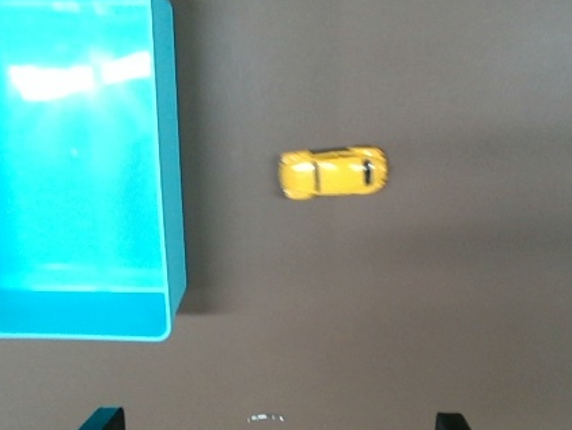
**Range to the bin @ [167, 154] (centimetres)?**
I'd estimate 50 cm.

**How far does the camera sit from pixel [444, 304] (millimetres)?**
I'd estimate 573 mm.

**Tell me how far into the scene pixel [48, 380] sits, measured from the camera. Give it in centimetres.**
The depth is 62 cm.

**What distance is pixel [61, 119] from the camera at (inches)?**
Roughly 22 in from the viewpoint.

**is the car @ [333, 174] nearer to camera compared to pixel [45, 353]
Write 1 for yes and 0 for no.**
1

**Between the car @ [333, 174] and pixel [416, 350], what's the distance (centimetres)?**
It comes to 23 cm.

